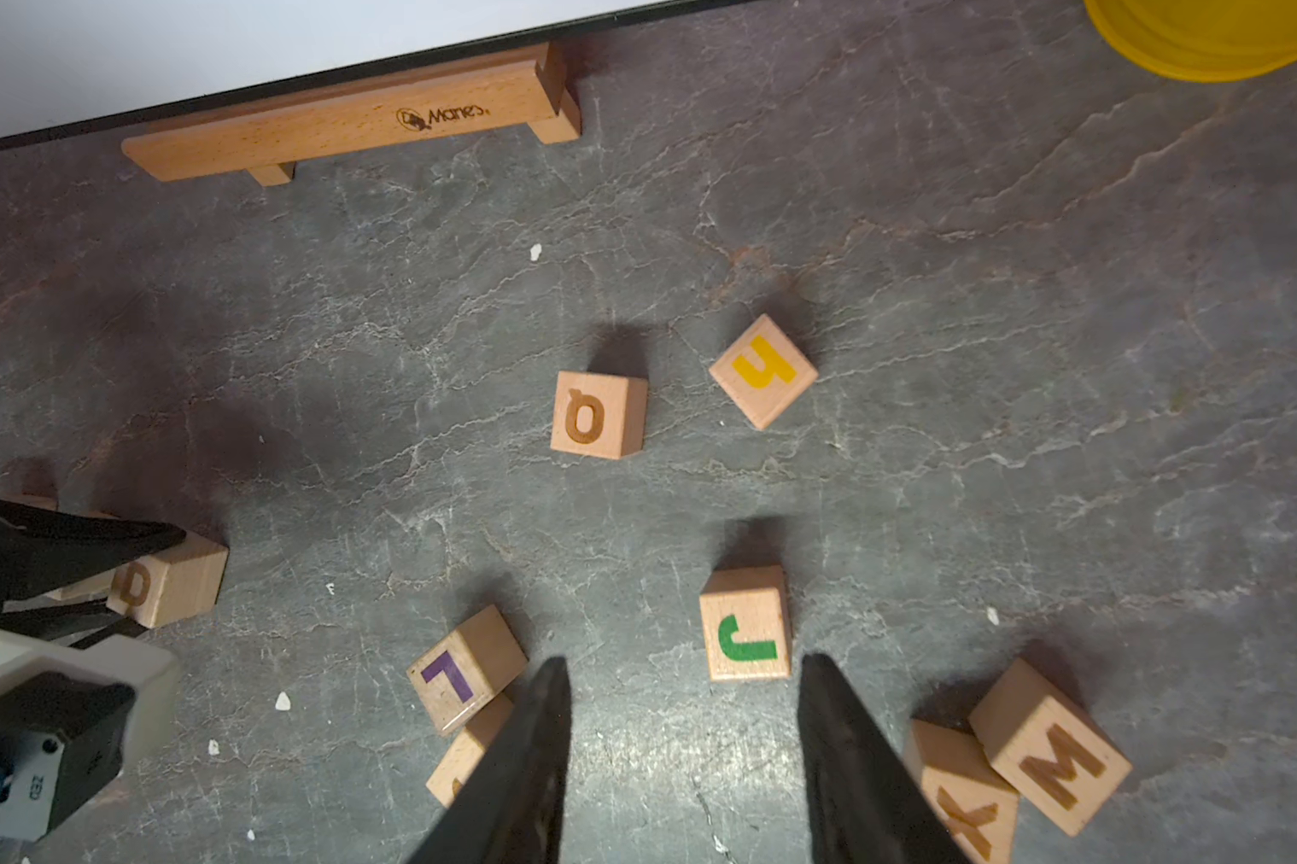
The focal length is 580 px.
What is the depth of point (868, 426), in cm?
23.0
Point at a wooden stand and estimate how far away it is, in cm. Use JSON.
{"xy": [498, 90], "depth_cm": 20.7}
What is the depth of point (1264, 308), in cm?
20.2
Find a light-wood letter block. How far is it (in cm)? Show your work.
Position in the image: (1050, 751)
Edges: (1013, 784), (1080, 709)
Apparent size = sqrt((1080 - 1013)^2 + (784 - 709)^2) = 101 px
Actual size ≈ 3.1 cm
Depth = focal length * actual size / apparent size = 580 * 3.1 / 101 = 17.8 cm
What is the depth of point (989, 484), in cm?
21.9
